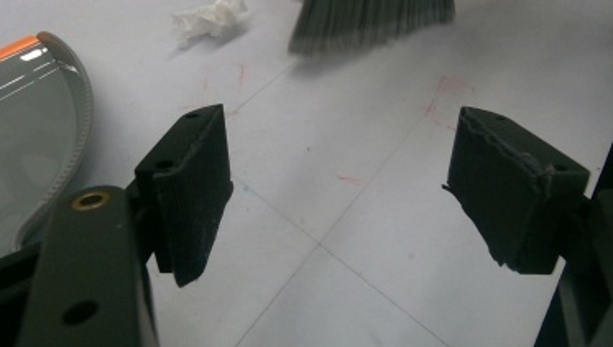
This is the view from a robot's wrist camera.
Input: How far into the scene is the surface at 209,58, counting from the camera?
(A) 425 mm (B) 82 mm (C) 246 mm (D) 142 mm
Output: C
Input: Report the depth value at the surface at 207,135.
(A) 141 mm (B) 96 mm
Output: B
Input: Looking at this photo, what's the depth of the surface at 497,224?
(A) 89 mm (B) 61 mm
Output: A
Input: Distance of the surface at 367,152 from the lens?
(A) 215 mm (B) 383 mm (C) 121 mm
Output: A
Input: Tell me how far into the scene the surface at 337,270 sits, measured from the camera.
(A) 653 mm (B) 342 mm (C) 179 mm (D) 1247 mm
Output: C
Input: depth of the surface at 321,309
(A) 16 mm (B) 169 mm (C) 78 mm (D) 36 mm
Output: B
